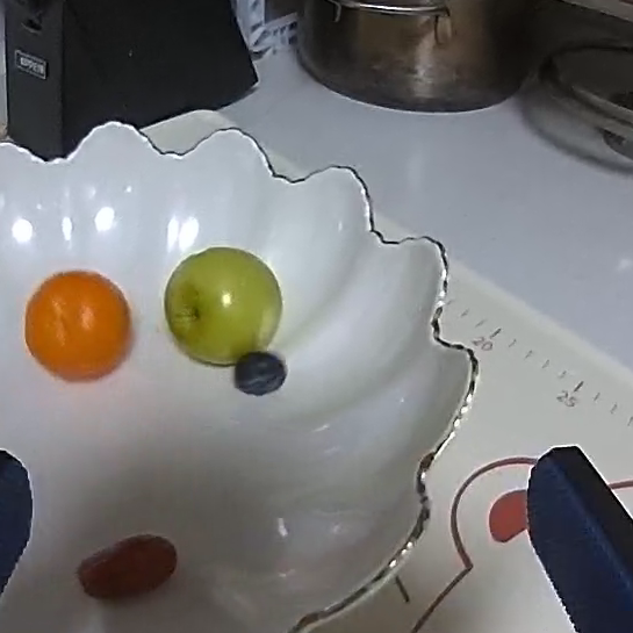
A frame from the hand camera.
**Question:** Which 3D move takes the green fruit seen at (224, 294) to the small dark wrinkly berry-looking fruit seen at (141, 562), stated as camera left/right, up/down and forward/back distances? Report lengths in metres.
**Answer:** left: 0.023, down: 0.084, back: 0.070

**Question:** Which way must the blueberry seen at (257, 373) move to reach the small dark wrinkly berry-looking fruit seen at (141, 562), left or right?
**Answer:** left

**Question:** To reach the blueberry, which vertical direction in the picture must the small dark wrinkly berry-looking fruit seen at (141, 562) travel?
**Answer:** up

**Question:** Is the green fruit seen at (224, 294) over 0.03 meters across? (yes/no)
**Answer:** Yes

